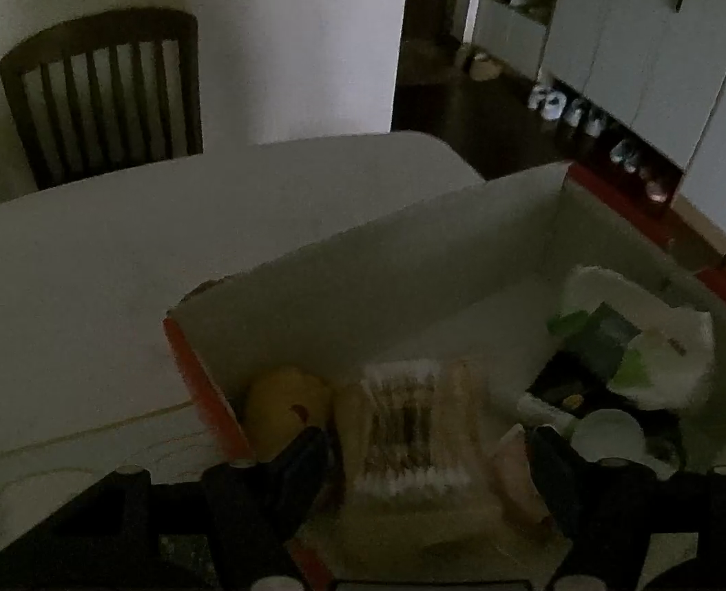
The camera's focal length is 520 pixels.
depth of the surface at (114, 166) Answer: 108.1 centimetres.
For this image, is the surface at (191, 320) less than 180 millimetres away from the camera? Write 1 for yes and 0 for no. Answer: 0
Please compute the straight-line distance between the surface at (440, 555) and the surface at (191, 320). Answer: 16.7 centimetres.
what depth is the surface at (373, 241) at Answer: 27.6 centimetres.
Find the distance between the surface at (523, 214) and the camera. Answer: 33.9 centimetres.
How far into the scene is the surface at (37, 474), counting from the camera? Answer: 26.7 centimetres.
